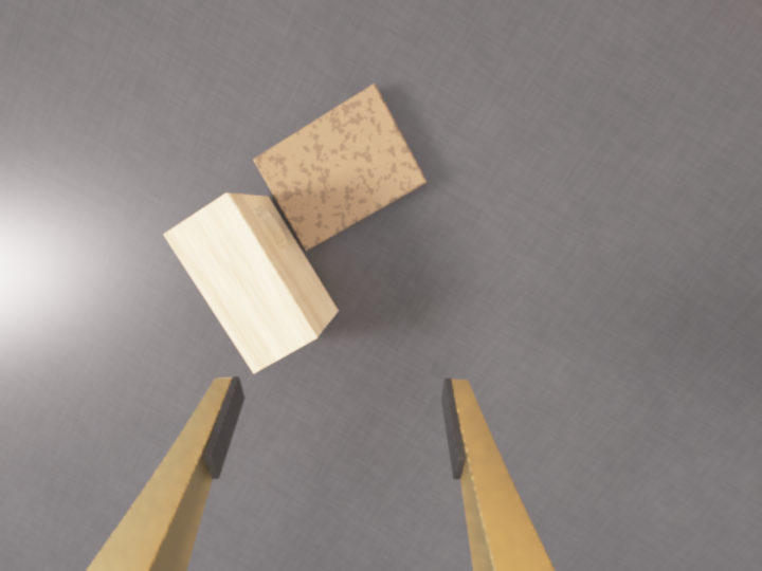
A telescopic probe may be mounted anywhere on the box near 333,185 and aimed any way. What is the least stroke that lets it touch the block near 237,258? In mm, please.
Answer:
4 millimeters
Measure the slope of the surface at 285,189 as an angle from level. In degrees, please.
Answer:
0 deg
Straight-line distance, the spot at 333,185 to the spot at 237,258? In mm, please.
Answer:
58 millimeters
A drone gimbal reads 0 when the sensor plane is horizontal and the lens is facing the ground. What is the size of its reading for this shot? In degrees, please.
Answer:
11 deg
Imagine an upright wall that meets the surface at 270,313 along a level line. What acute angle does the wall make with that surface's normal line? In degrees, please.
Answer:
0 deg
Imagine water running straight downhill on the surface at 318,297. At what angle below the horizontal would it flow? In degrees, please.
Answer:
90 deg
